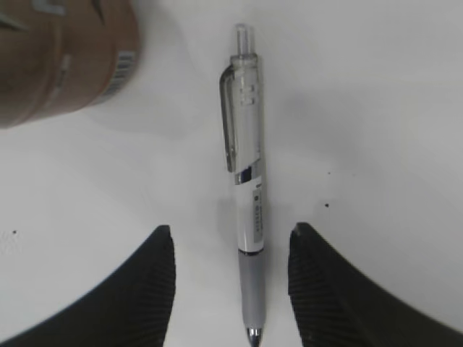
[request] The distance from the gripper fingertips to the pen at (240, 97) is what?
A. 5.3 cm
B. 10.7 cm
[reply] A. 5.3 cm
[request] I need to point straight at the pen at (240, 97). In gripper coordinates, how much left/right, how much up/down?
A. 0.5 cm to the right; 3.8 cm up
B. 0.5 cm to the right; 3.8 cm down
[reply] A. 0.5 cm to the right; 3.8 cm up
